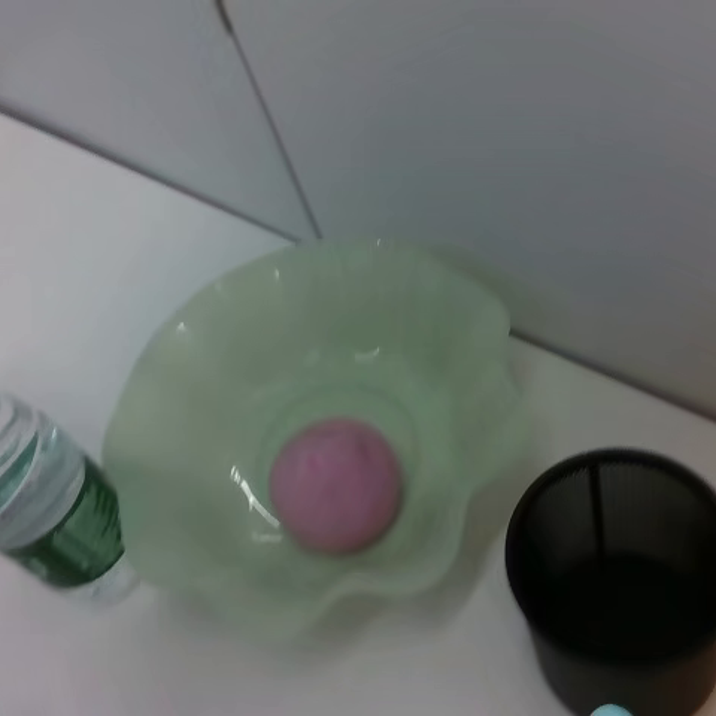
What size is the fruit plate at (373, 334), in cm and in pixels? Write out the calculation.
Physical size ≈ 20.7 cm
Edge pixels: (209, 601), (424, 253)
Apparent size = √((424 − 209)² + (601 − 253)²) = 409 px
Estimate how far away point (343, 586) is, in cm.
39.5
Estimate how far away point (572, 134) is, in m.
0.349
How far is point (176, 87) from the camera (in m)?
0.521
